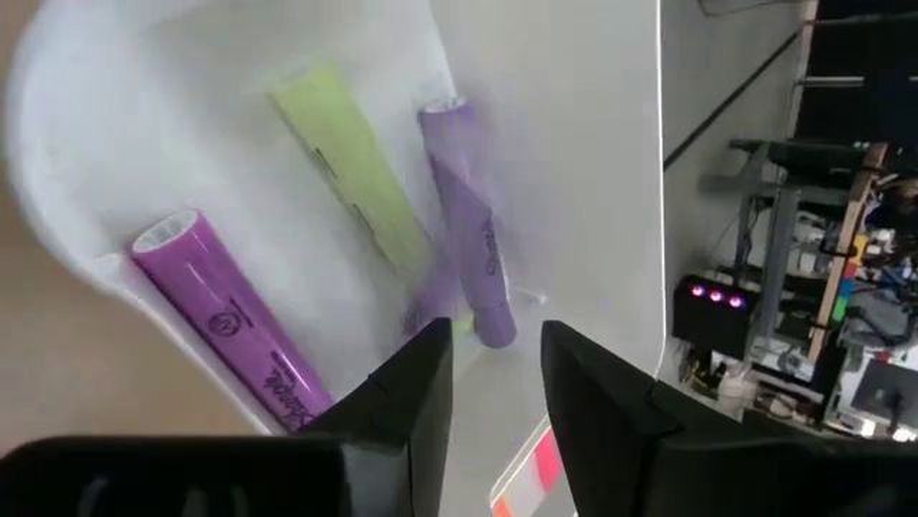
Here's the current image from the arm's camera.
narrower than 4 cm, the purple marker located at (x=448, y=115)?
yes

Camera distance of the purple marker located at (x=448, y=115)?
The distance between the lens and the purple marker located at (x=448, y=115) is 161 mm.

